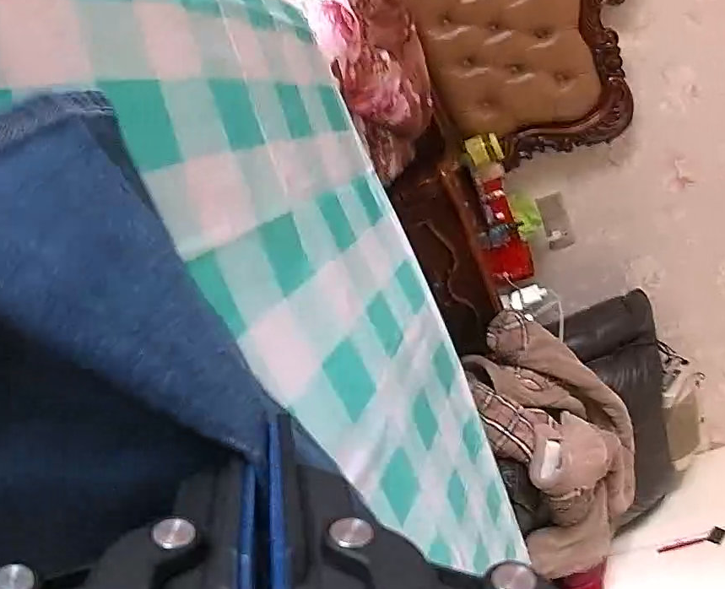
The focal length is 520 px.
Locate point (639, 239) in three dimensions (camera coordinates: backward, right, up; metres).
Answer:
(-1.555, 0.932, 0.181)

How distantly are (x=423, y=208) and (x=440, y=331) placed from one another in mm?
614

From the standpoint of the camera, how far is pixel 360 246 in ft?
1.750

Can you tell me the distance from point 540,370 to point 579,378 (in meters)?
0.106

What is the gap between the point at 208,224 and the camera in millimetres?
311

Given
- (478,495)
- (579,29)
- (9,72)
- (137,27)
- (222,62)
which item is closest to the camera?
(9,72)

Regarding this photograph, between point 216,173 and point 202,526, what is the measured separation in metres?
0.286

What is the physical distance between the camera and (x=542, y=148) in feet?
4.841

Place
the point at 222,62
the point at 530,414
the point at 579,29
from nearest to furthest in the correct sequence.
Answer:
the point at 222,62, the point at 530,414, the point at 579,29

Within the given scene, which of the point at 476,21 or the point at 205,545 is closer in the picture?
the point at 205,545

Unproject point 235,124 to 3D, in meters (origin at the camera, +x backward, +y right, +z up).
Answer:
(-0.365, -0.091, 0.128)

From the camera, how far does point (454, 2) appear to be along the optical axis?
135.0 cm

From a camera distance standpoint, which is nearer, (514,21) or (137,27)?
(137,27)

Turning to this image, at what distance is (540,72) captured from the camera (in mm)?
1367

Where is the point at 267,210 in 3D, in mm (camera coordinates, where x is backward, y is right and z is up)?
(-382, -70, 63)

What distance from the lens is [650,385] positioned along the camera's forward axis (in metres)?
1.415

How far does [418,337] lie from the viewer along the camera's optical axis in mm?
595

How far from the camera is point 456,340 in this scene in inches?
52.45

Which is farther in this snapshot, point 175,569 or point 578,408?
point 578,408

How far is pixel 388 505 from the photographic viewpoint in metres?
0.417

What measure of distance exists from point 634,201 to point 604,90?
373mm

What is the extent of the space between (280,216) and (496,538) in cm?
55.1

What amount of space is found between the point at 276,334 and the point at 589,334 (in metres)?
1.370
